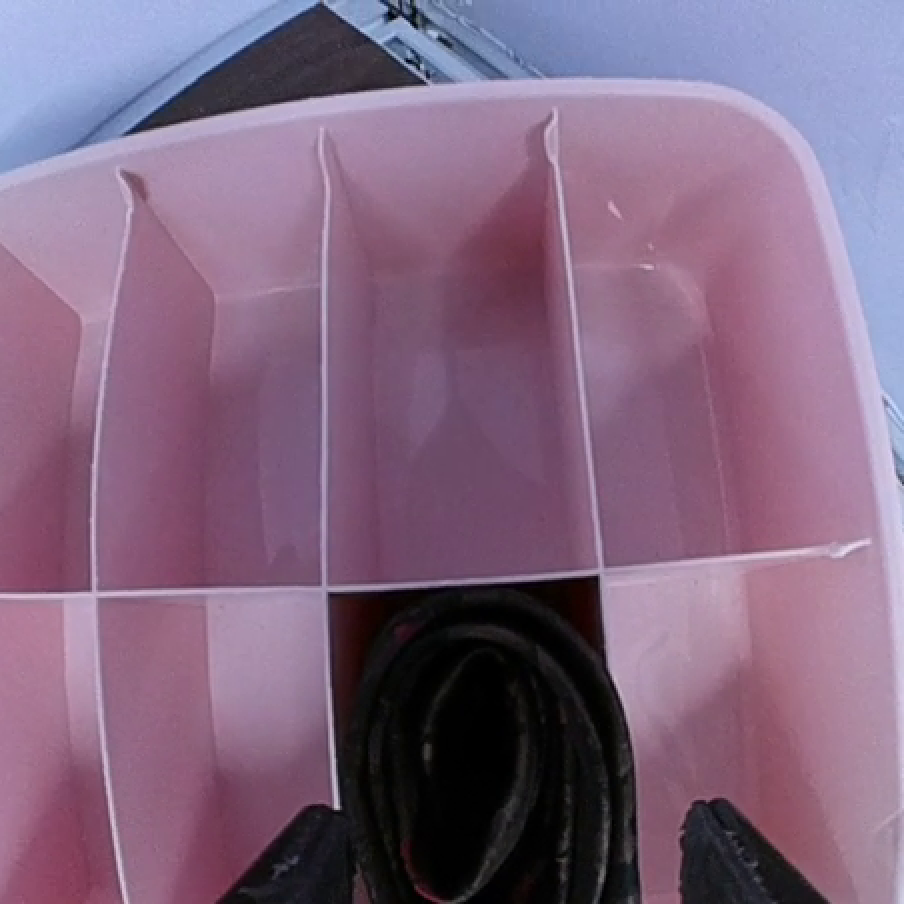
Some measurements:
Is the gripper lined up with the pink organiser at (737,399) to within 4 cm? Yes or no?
No.
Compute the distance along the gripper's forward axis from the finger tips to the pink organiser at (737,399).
About 13.7 cm along the axis.
